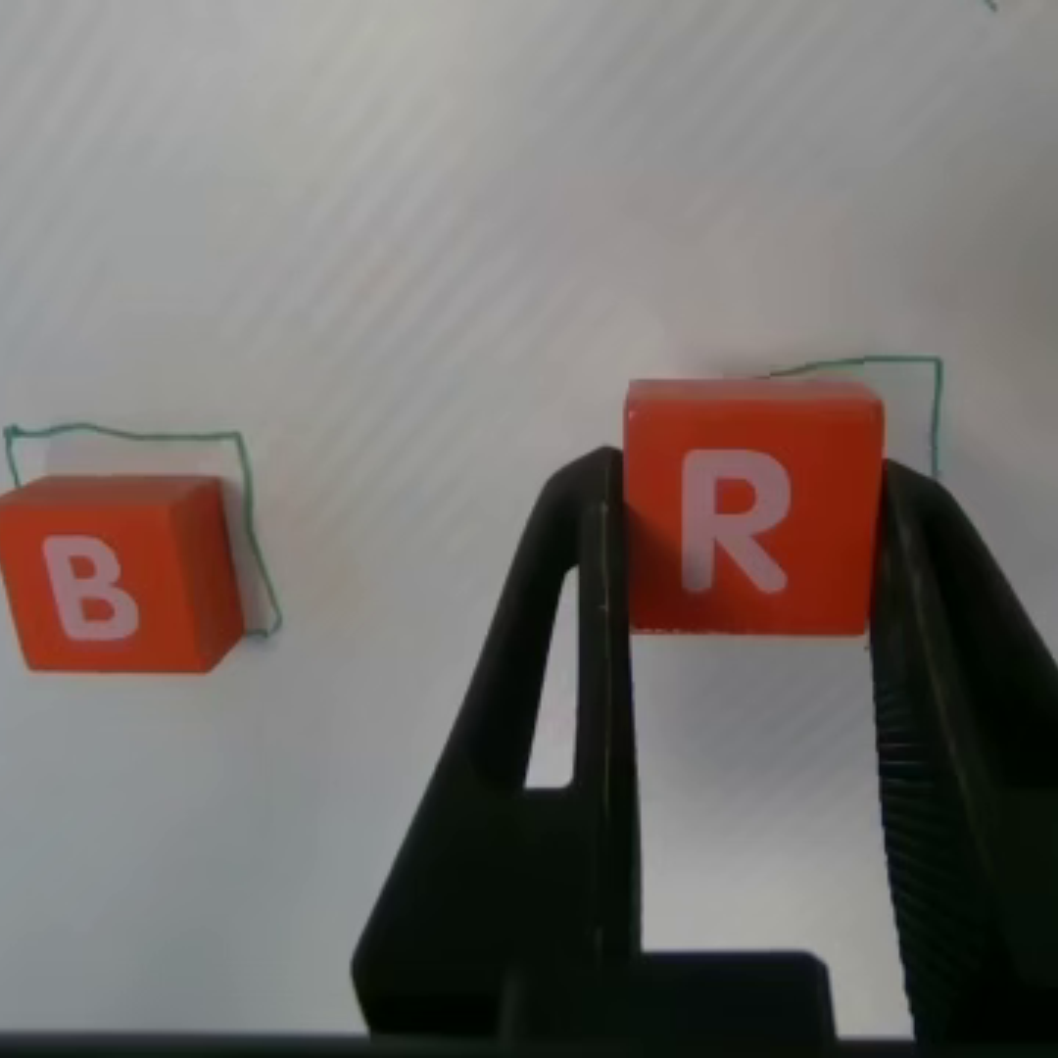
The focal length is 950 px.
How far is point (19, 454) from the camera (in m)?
0.156
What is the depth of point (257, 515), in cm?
15.8
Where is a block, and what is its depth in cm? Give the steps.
Location: (750, 451)
Edge pixels: (627, 506), (877, 506)
Span in pixels = 877 - 627 = 250 px
Actual span ≈ 2.9 cm
Distance = focal length · actual span / span in pixels = 950 · 2.9 / 250 = 11.0 cm
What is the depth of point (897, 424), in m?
0.149
